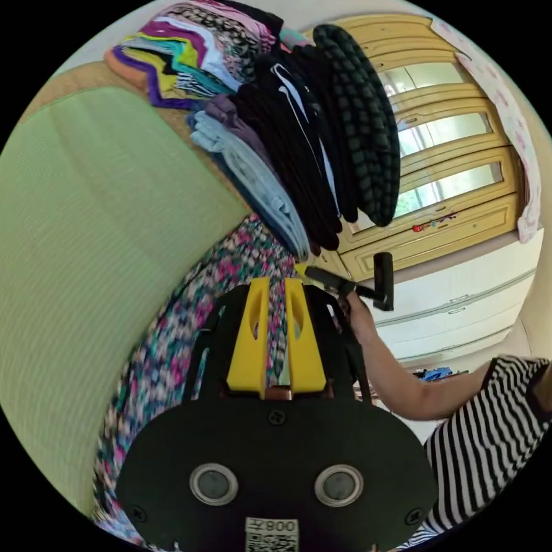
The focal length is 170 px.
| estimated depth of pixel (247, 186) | 0.323 metres. |
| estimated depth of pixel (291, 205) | 0.347 metres. |
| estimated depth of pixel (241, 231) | 0.308 metres. |
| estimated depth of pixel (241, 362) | 0.067 metres. |
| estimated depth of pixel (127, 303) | 0.142 metres. |
